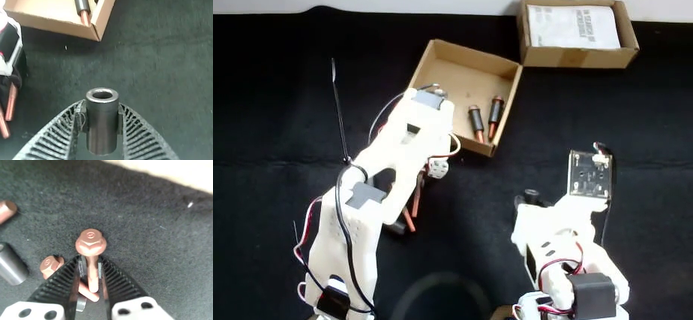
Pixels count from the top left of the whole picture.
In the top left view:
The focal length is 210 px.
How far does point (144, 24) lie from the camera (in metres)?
0.269

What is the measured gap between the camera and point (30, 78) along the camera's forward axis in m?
0.274

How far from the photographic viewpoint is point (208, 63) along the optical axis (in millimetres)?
238

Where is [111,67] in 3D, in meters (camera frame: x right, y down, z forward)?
(0.007, -0.016, 0.258)

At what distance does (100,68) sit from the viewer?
0.260 metres

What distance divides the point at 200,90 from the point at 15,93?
221mm

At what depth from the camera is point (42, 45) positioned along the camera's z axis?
28.6 cm

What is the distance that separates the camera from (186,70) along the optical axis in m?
0.240

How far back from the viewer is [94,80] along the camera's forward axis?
0.257 metres

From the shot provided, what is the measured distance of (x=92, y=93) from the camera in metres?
0.129

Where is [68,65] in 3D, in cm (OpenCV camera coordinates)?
(-5.0, -1.9, 27.0)

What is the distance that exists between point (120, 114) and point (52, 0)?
241 mm

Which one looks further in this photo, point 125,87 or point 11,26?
point 125,87

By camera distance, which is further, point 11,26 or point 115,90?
point 115,90

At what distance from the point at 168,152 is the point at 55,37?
23.7cm

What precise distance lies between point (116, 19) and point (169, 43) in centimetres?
7.7

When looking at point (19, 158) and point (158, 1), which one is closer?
point (19, 158)

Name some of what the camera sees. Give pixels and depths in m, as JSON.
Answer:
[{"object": "upright dark sleeve", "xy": [101, 120], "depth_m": 0.121}]
